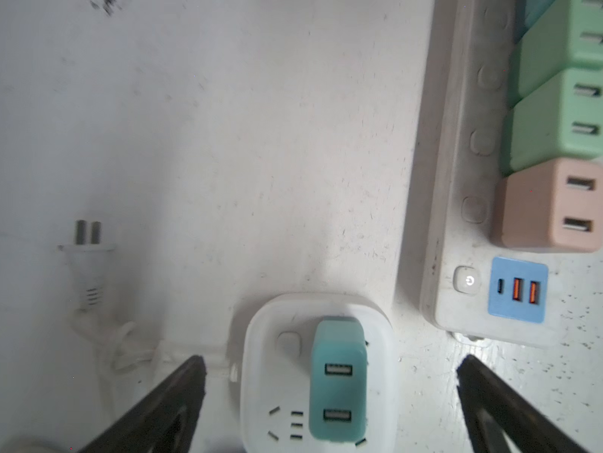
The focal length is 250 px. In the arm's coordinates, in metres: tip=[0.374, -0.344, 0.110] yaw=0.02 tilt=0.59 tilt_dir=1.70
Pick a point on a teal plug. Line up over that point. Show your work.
Teal plug: pixel (338, 356)
Spot straight below the gripper: (332, 346)
Gap right in the picture ≈ 0.003 m
Gap up in the picture ≈ -0.004 m
Picture right, in the arm's axes = (cos(yaw), sin(yaw)) = (cos(0.02), sin(0.02)) = (1.000, 0.020)
Picture up, in the arm's axes = (-sin(yaw), cos(yaw)) = (-0.020, 1.000)
Move = gap right · picture right + gap up · picture up = 0.003 · (1.000, 0.020) + (-0.004) · (-0.020, 1.000) = (0.003, -0.004) m
New position = tip + move = (0.374, -0.344) + (0.003, -0.004) = (0.377, -0.348) m
Distance to move = √(0.003² + (-0.004)²) = 0.005 m
Lined up before the move (within 0.02 m)? 0.005 < 0.02, so yes
